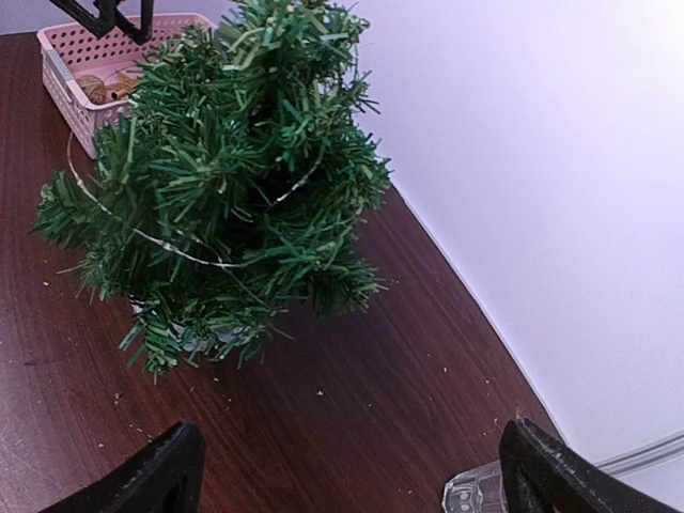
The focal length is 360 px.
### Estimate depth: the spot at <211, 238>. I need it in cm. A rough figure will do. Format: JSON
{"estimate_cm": 13}

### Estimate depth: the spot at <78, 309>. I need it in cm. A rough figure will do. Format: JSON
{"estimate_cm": 25}

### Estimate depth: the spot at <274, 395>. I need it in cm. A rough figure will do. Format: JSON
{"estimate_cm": 31}

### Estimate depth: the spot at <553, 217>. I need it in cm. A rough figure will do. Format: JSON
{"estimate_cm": 49}

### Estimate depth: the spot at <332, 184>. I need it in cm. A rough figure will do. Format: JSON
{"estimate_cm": 16}

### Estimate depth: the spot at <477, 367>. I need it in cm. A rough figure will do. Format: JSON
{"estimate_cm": 49}

